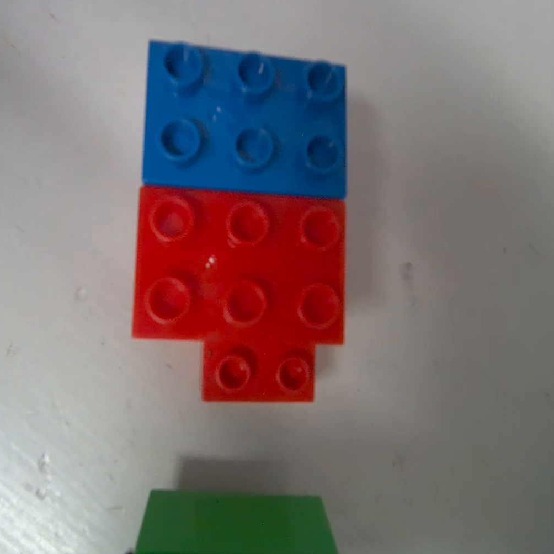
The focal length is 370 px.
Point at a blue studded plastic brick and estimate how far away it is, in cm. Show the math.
Pixel: (246, 116)
Opposite edges: (146, 112), (345, 127)
Size in the image = √((345 - 146)² + (127 - 112)²) = 200 px
Actual size ≈ 4.5 cm
Depth = focal length · actual size / size in the image = 370 · 4.5 / 200 = 8.3 cm
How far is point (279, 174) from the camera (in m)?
0.08
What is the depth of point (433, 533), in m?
0.13
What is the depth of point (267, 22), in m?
0.11
